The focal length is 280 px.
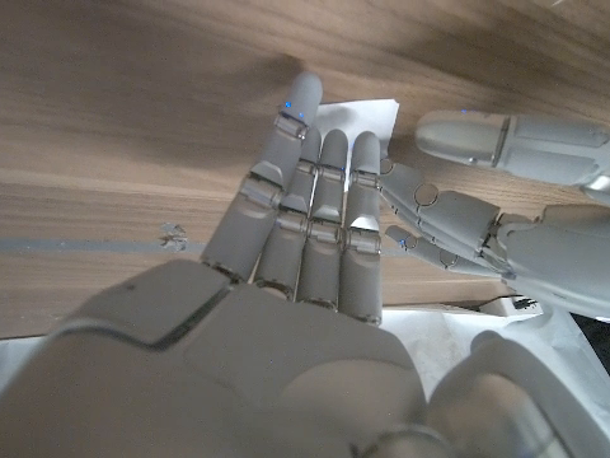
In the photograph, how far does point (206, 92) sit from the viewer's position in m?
0.144

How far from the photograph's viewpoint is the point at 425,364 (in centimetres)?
47.2

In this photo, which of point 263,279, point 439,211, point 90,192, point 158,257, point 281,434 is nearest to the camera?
point 281,434

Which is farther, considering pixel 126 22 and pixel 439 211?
pixel 439 211

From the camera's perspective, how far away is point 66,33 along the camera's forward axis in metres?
0.122

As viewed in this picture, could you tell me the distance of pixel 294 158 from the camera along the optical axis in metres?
0.114

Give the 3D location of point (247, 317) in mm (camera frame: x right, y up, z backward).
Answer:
(-12, -18, -64)

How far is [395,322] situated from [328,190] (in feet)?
1.472

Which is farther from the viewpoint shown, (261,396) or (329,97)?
(329,97)

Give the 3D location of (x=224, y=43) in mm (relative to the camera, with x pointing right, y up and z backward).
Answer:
(-33, 71, -126)

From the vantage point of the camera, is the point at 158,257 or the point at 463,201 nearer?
the point at 463,201

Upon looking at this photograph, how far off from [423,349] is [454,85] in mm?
457

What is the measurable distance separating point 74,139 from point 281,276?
13.7 cm

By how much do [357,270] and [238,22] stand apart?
0.335 feet

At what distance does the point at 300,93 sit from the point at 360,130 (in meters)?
0.055

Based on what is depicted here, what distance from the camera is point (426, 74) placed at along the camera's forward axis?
5.53 inches

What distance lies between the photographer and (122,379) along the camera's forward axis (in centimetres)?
4.9

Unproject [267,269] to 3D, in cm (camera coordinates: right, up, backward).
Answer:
(-1.2, -1.2, -9.6)

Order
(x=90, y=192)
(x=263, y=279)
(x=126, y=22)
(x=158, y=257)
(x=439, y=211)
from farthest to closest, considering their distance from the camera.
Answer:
(x=158, y=257) → (x=90, y=192) → (x=439, y=211) → (x=126, y=22) → (x=263, y=279)

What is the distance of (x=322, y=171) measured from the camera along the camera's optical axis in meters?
0.130

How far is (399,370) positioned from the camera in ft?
0.206

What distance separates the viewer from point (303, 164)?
0.128m

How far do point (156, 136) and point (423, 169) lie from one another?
0.169m
